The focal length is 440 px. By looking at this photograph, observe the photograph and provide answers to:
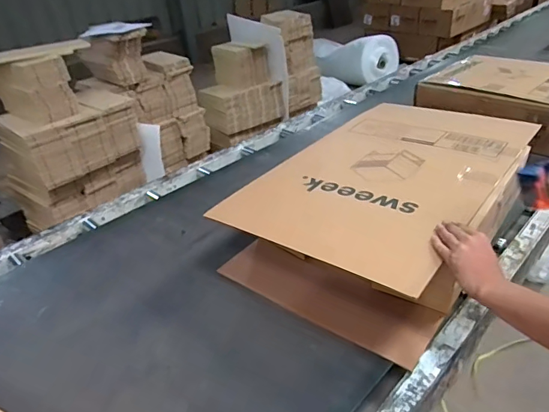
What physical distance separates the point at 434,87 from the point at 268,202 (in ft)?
2.827

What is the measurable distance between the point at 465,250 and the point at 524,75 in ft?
3.619

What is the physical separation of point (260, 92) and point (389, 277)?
89.00 inches

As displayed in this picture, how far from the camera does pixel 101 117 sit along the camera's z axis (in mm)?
1932

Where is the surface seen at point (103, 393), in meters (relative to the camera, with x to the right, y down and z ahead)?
(-0.290, 0.319, 0.753)

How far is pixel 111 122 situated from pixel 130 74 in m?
0.376

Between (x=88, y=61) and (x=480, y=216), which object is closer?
(x=480, y=216)

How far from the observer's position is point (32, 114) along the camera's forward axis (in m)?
1.785

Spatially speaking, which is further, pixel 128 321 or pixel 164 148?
pixel 164 148

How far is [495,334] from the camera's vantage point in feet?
5.817

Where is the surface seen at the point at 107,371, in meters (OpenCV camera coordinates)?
(-0.297, 0.296, 0.792)

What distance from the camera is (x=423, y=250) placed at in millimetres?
734

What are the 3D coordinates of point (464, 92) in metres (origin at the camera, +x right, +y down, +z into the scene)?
(0.612, -0.365, 1.374)

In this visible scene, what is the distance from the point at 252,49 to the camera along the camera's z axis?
265.4 cm

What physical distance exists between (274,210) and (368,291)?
10.14 inches

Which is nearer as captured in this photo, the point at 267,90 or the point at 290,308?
the point at 290,308

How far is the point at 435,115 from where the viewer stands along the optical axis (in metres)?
1.254

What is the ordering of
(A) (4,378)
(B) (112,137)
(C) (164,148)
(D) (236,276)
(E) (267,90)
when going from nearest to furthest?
(A) (4,378) < (D) (236,276) < (B) (112,137) < (C) (164,148) < (E) (267,90)

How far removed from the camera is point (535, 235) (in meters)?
1.018

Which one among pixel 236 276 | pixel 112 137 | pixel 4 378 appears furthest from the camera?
pixel 112 137

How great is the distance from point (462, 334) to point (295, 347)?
0.312 metres

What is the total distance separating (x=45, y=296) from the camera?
3.164ft

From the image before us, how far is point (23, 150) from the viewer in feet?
5.855
